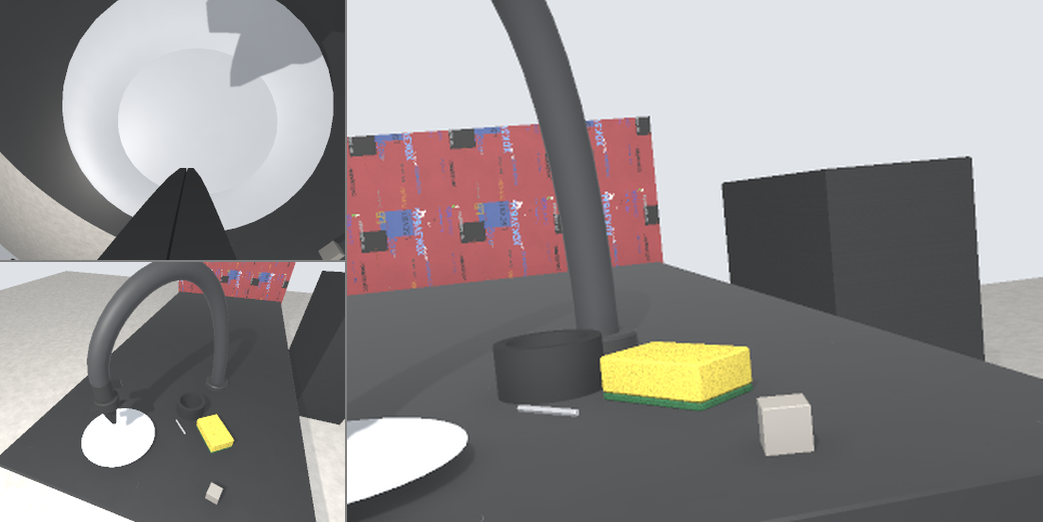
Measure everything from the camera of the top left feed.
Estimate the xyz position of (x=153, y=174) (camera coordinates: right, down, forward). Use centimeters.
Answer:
(-1.7, 4.0, 17.5)

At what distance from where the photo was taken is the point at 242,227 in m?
0.203

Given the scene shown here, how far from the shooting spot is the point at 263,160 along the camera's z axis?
6.17 inches

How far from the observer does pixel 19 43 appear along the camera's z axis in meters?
0.145

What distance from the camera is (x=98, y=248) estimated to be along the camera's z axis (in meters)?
1.448

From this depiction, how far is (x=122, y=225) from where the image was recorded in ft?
0.728

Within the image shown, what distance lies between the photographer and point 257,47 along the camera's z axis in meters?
0.115

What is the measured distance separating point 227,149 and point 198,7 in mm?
107

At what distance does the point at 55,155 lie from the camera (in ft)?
0.626

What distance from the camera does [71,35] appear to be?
5.36 inches

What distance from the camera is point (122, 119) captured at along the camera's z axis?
15.5 cm

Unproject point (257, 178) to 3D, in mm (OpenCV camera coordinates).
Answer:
(73, 46, 163)

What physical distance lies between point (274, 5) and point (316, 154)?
0.126m

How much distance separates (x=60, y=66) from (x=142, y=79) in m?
0.077

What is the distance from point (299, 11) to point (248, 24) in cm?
4.8

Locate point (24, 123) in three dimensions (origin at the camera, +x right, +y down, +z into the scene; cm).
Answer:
(-16.4, 0.2, 18.1)
